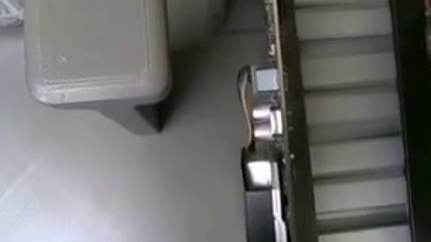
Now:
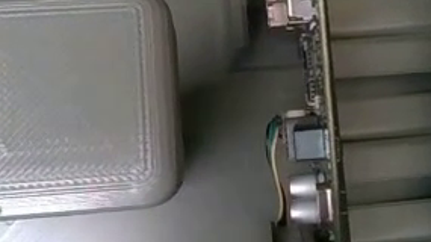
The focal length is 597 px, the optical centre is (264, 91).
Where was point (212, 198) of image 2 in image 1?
[199, 137]
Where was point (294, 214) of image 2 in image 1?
[256, 134]
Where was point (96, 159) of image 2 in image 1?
[118, 64]
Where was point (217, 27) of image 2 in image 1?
out of view
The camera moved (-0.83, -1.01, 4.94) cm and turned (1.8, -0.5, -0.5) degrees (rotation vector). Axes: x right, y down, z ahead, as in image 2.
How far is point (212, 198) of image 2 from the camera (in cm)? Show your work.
Same point in image 1: (199, 137)
Lens distortion: small
With the camera's turn undone = (199, 137) rotated by (-1.8, 0.5, 0.5) degrees = (204, 155)
Disparity in y = 155 - 198 = -43 px
Pixels from centre = 155 - 91 = 64 px
Depth = (focal length · move down - pixels from centre · move ahead) / disparity = (597 · (-1.01) - 64 · 4.94) / (-43) = (-602.97 - 316.16) / (-43) = -919.13 / (-43) = 21.4 cm
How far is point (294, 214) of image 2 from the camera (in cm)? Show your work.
Same point in image 1: (256, 134)
Lens distortion: small
With the camera's turn undone = (256, 134) rotated by (-1.8, 0.5, 0.5) degrees = (261, 153)
Disparity in y = 153 - 214 = -61 px
Pixels from centre = 153 - 91 = 62 px
Depth = (focal length · move down - pixels from centre · move ahead) / disparity = (597 · (-1.01) - 62 · 4.94) / (-61) = (-602.97 - 306.28) / (-61) = -909.25 / (-61) = 14.9 cm
